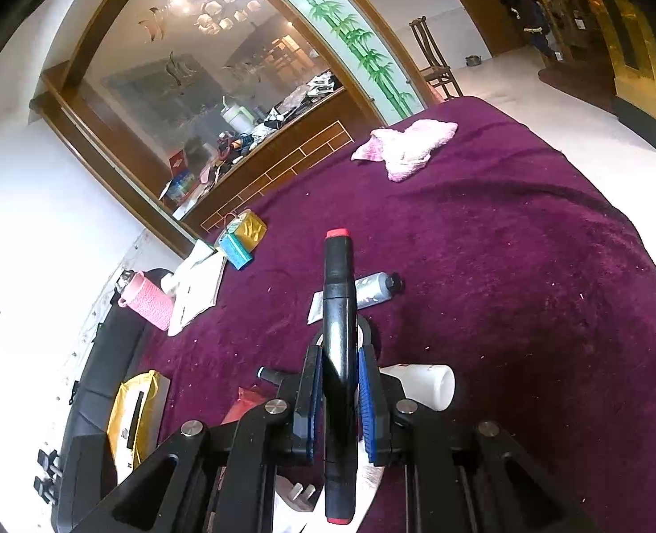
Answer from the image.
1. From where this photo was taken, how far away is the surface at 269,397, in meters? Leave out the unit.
0.225
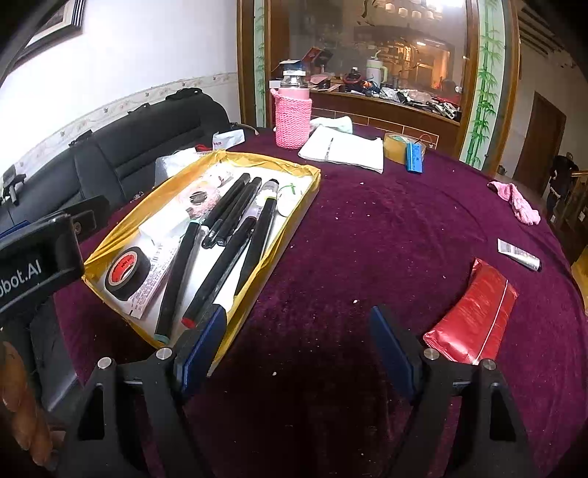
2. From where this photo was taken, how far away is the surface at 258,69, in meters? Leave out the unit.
1.243
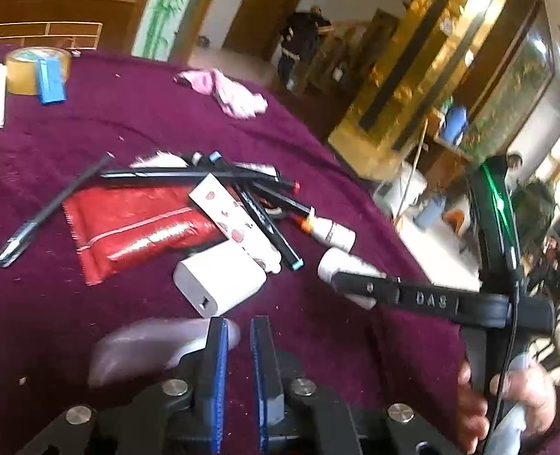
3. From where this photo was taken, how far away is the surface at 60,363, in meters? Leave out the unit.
0.143
